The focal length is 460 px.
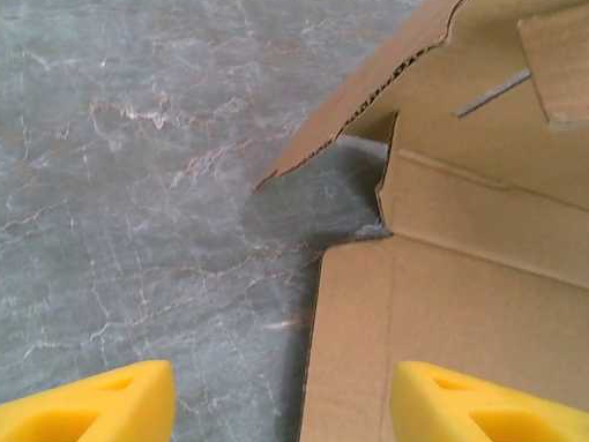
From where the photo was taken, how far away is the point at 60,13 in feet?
0.734

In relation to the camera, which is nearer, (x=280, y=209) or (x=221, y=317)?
(x=221, y=317)

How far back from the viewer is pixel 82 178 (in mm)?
201

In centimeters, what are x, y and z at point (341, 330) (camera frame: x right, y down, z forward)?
(2.2, 5.3, 22.0)

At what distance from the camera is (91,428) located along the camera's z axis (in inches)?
2.53

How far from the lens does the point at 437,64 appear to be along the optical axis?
0.568ft

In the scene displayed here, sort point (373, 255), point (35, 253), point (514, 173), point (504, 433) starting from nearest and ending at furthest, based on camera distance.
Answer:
1. point (504, 433)
2. point (35, 253)
3. point (373, 255)
4. point (514, 173)

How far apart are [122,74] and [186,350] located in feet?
0.458

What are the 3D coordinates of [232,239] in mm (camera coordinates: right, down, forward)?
(-30, 9, 217)

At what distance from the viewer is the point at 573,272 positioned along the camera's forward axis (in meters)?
0.284

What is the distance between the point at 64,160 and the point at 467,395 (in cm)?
19.1

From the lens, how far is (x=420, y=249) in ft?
0.831

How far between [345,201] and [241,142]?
6.4 cm

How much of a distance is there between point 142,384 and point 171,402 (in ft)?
0.063

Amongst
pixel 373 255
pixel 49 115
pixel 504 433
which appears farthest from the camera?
pixel 373 255

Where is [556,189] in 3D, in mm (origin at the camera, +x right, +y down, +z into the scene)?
(160, -19, 282)

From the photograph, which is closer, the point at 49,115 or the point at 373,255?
the point at 49,115

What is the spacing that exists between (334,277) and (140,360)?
0.098 metres

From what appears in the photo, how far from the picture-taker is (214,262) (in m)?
0.210

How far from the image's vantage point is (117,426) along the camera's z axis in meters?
0.065

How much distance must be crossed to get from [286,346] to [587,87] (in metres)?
0.152

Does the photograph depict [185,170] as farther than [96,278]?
Yes

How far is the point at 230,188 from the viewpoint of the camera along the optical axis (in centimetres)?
22.6
